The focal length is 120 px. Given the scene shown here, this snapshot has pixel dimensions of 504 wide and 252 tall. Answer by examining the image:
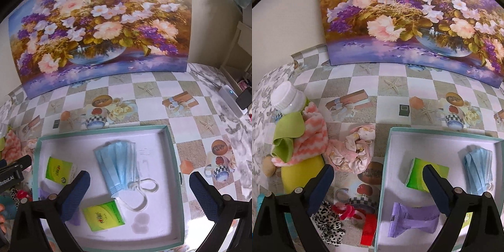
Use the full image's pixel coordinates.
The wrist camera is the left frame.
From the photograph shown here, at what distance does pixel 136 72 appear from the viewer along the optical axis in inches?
13.53

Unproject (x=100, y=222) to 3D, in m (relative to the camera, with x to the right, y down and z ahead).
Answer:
(-0.048, 0.155, 0.146)

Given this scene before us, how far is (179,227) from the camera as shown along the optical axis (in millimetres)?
140

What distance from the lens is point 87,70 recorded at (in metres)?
0.324

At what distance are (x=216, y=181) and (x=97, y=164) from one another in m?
0.255

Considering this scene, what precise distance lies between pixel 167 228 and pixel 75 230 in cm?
18.2

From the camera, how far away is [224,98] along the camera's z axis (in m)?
0.275

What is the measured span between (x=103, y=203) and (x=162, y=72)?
381 millimetres

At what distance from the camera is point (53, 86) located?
0.341 meters

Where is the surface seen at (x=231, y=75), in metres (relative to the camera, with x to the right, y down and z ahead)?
(0.491, -0.262, 0.362)

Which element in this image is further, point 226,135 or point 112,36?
point 112,36

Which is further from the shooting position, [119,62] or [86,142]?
[119,62]

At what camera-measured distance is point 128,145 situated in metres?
0.209

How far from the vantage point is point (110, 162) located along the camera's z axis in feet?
0.642

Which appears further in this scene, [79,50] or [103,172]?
[79,50]

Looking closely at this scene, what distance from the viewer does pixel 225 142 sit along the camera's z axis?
0.215 metres

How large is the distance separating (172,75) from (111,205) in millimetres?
370

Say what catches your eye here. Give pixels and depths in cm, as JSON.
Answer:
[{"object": "teal-rimmed white box", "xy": [172, 147], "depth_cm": 19.9}, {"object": "flower painting", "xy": [97, 42], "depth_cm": 26.9}]
